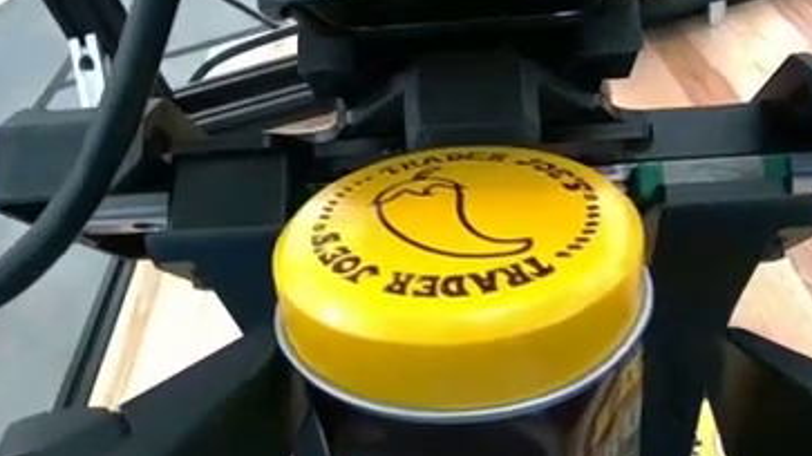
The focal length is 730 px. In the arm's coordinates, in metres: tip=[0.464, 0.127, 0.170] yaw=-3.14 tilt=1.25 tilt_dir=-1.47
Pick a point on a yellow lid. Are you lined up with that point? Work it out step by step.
Yellow lid: pixel (459, 247)
Where the gripper would land if it went straight down: (511, 354)
Offset right in the picture ≈ 0.000 m
Offset up in the picture ≈ -0.006 m, after correcting for the viewing angle (in raw pixels, the point is above the landing spot)
Picture right, in the arm's axes = (cos(yaw), sin(yaw)) = (cos(-3.14), sin(-3.14)) = (-1.000, -0.002)
Picture up, in the arm's axes = (-sin(yaw), cos(yaw)) = (0.002, -1.000)
Move = offset right * picture right + offset up * picture up = 0.000 * (-1.000, -0.002) + (-0.006) * (0.002, -1.000) = (0.000, 0.006) m
Target = tip + move = (0.464, 0.127) + (0.000, 0.006) = (0.464, 0.133) m
Length of the move = sqrt(0.000^2 + 0.006^2) = 0.006 m
Lined up (within 0.02 m)? 0.006 < 0.02, so yes
